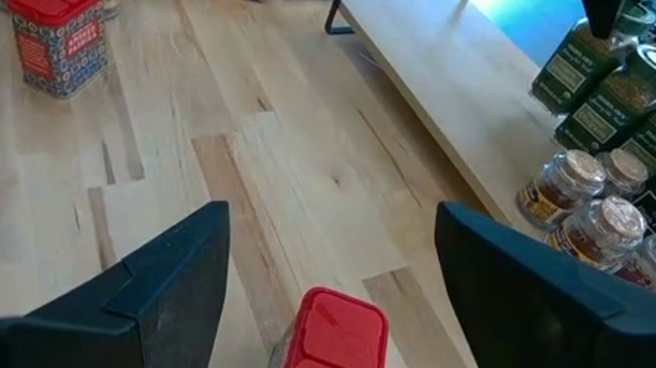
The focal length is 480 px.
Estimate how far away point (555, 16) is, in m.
2.800
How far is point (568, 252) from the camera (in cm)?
33.9
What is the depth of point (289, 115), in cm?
45.7
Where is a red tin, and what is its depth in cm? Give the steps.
Location: (333, 343)
Opposite edges: (291, 343), (386, 355)
Size in the image = sqrt((386 - 291)**2 + (355 - 343)**2) = 96 px
Real size ~ 4.8 cm
Distance = focal length * real size / size in the image = 480 * 4.8 / 96 = 24.0 cm
